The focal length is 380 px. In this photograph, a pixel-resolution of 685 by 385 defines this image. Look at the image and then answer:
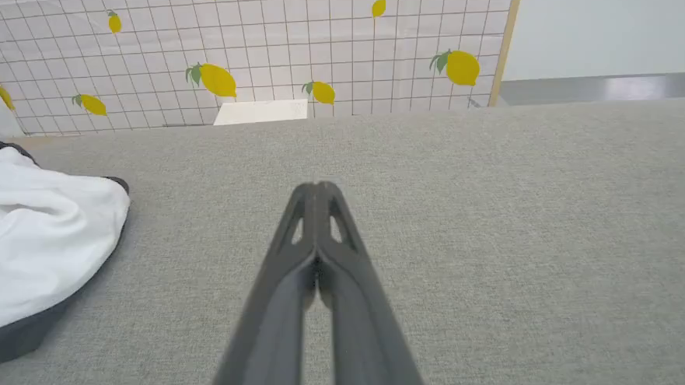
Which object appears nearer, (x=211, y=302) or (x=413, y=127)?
(x=211, y=302)

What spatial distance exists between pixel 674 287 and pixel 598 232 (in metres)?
0.052

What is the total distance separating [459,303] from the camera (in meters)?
0.242

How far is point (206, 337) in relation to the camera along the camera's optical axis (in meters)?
0.223

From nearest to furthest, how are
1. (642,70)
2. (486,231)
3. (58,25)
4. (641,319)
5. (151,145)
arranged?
1. (641,319)
2. (486,231)
3. (151,145)
4. (58,25)
5. (642,70)

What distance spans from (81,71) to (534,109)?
3.128ft

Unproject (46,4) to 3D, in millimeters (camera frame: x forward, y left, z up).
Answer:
(730, 646, 411)

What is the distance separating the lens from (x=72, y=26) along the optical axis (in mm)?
767

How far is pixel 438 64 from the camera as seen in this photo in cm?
90.2

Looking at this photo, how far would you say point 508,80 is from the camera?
1.142 meters

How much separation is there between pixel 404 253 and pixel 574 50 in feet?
3.660

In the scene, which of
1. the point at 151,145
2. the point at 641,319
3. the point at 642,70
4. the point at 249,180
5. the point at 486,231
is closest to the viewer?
the point at 641,319

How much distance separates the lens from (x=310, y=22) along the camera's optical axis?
0.816 meters

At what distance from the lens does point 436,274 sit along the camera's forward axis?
0.258 meters

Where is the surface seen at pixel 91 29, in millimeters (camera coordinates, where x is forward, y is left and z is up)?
(776, 567, 369)

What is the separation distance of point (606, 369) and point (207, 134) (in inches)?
15.09

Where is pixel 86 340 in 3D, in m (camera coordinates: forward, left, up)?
(0.221, 0.157, -0.091)

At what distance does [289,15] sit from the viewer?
2.627 feet

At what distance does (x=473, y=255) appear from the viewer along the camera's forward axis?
0.269 meters

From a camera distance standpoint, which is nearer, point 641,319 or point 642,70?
point 641,319

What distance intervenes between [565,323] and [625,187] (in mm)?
155

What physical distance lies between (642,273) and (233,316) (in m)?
0.260

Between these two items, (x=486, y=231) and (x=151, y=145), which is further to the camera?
(x=151, y=145)
